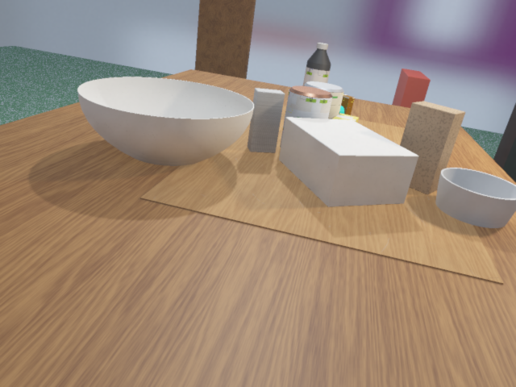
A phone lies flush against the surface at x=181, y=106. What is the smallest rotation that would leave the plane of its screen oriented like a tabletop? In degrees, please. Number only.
56
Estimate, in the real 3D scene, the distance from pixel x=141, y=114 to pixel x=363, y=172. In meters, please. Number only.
0.29
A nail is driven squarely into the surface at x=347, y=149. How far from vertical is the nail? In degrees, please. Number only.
0
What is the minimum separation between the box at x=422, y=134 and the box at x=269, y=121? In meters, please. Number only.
0.20
